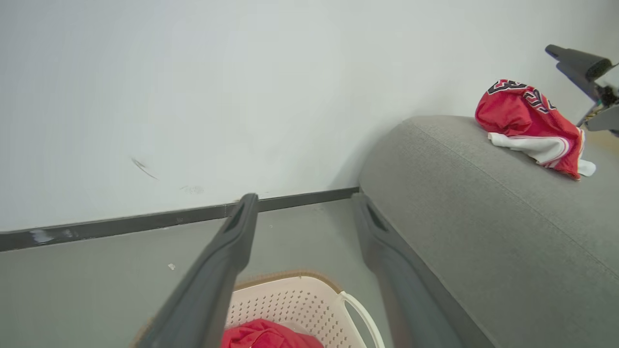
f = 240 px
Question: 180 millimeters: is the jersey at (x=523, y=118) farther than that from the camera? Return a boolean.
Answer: true

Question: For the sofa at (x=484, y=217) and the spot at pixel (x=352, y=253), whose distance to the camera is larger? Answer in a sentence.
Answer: Between the sofa at (x=484, y=217) and the spot at pixel (x=352, y=253), the greater distance from the camera belongs to the spot at pixel (x=352, y=253).

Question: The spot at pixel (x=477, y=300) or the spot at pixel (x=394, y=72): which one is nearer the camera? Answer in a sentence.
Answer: In the depth comparison of the spot at pixel (x=477, y=300) and the spot at pixel (x=394, y=72), the closer one is the spot at pixel (x=477, y=300).

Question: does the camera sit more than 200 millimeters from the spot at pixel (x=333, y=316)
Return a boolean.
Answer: true

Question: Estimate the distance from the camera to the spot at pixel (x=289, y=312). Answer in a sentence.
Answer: The distance between the lens and the spot at pixel (x=289, y=312) is 415 millimeters.

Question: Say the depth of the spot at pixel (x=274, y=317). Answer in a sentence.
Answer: From where the picture was taken, the spot at pixel (x=274, y=317) is about 409 millimeters away.

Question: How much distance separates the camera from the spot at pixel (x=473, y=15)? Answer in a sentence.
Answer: The spot at pixel (x=473, y=15) lies at roughly 518 millimeters from the camera.

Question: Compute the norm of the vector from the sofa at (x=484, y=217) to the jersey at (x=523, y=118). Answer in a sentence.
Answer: The direct distance between the sofa at (x=484, y=217) and the jersey at (x=523, y=118) works out to 209 millimeters.

